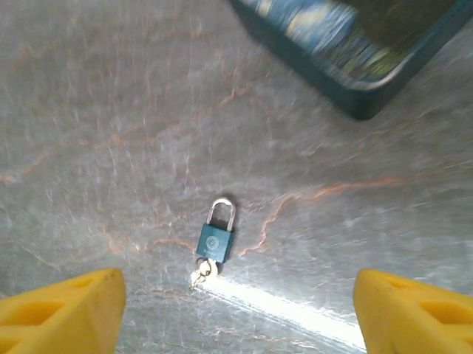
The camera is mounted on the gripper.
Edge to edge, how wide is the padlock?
Around 2.3 cm
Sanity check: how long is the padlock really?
Around 4.7 cm
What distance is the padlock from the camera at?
Around 21.8 cm
